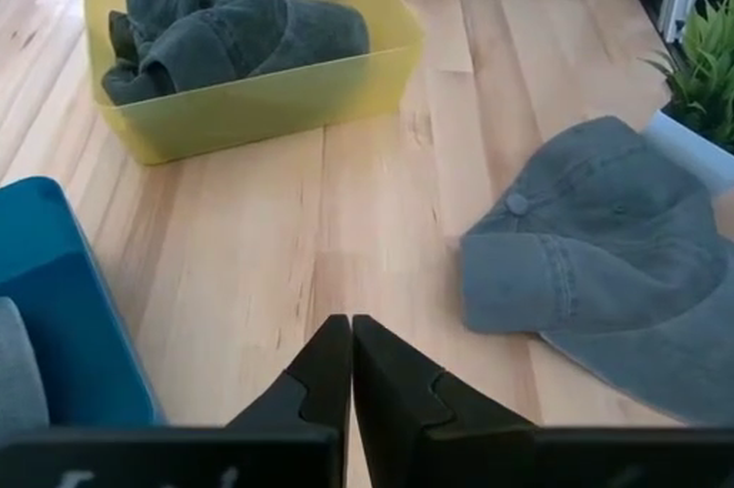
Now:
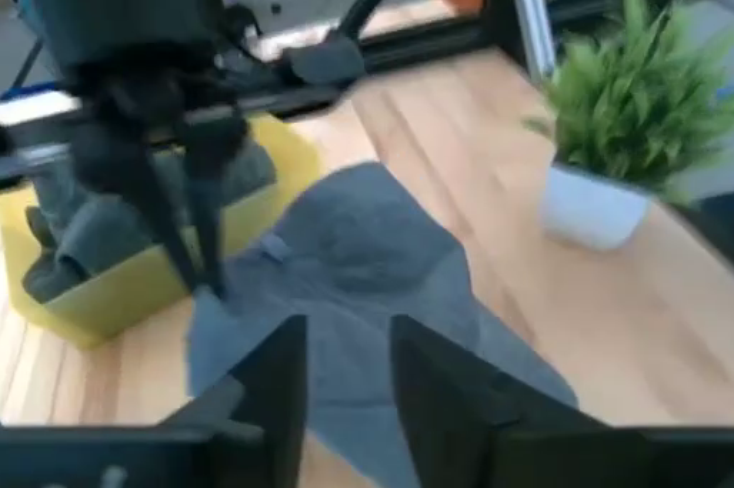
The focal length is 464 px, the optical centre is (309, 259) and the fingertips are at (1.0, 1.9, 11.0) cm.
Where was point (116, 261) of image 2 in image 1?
[201, 85]
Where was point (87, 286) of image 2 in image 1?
[168, 100]
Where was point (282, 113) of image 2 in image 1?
out of view
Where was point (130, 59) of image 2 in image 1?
out of view
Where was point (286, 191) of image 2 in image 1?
[375, 63]
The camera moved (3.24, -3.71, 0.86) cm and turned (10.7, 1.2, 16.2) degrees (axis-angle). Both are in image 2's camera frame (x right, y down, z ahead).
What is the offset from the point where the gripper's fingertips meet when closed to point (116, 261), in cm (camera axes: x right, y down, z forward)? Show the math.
Match in image 1: (201, 85)
Lens distortion: small
With the camera's turn undone = (201, 85) rotated by (-10.7, -1.2, -16.2) degrees = (165, 213)
Parallax in x = 165 − 116 = 49 px
Pixels from centre = 165 − 309 = -144 px
Depth = (focal length × move right − pixels from centre × move ahead) / parallax = (464 × 3.24 − (-144) × 0.86) / 49 = (1503.36 − (-123.84)) / 49 = 1627.2 / 49 = 33.2 cm
Right of the camera = (x − centre x) × depth / focal length = (116 − 309) × 33.2 / 464 = -13.8 cm
Down from the camera = (y − centre y) × depth / focal length = (261 − 259) × 33.2 / 464 = 0.1 cm
Offset = (right, down, depth) − fingertips = (-13.8, 0.1, 33.2) − (1.0, 1.9, 11.0) = (-14.8, -1.8, 22.2) cm
Would the fingertips close on that exact spot? no
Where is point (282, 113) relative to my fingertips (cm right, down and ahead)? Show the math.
Match in image 1: out of view, so can't triangulate
Depth by eye ≈ 23.1 cm
Right of the camera = (x − centre x) × depth / focal length = (282 − 309) × 23.1 / 464 = -1.3 cm
Down from the camera = (y − centre y) × depth / focal length = (113 − 259) × 23.1 / 464 = -7.3 cm
Offset = (right, down, depth) − fingertips = (-1.3, -7.3, 23.1) − (1.0, 1.9, 11.0) = (-2.3, -9.2, 12.1) cm
Would the fingertips close on that exact spot? no
